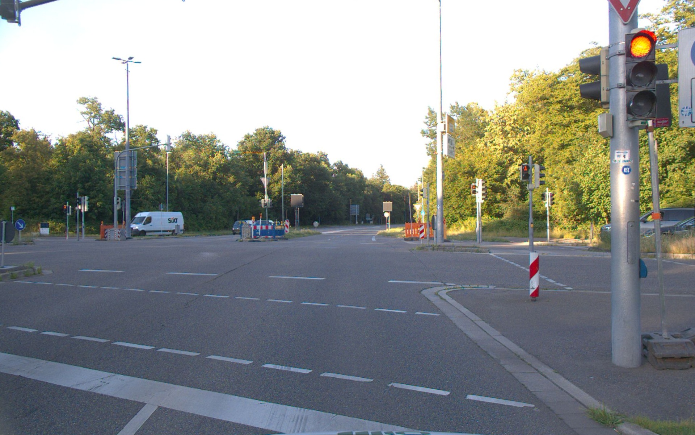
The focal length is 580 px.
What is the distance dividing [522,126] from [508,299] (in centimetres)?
5027

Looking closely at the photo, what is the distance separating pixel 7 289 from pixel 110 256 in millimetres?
9793

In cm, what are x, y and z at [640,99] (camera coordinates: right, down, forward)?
(277, -105, 565)

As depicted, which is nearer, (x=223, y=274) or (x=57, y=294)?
(x=57, y=294)

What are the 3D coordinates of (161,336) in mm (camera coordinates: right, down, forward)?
(-2457, 1489, 7482)

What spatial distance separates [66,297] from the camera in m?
11.0

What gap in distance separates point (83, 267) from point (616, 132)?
15.7 meters

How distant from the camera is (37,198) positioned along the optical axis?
64.6m

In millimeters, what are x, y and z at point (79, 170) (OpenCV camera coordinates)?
(-30535, -4621, 65092)

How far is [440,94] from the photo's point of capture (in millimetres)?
34142

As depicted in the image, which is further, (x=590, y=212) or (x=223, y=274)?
(x=590, y=212)

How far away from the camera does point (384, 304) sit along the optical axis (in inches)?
390

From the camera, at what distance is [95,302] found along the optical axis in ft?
33.6

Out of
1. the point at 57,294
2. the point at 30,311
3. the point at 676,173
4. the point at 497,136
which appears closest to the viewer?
the point at 30,311

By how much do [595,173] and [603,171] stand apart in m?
0.71

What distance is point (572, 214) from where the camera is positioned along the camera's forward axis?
46836 mm

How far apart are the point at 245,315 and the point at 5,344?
123 inches

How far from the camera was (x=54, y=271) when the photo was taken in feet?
53.9

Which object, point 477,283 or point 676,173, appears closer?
point 477,283

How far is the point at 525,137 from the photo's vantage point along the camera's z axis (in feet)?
214

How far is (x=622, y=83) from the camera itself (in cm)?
589

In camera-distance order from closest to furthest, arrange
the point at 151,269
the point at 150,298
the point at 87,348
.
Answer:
1. the point at 87,348
2. the point at 150,298
3. the point at 151,269

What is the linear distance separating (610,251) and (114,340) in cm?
1797
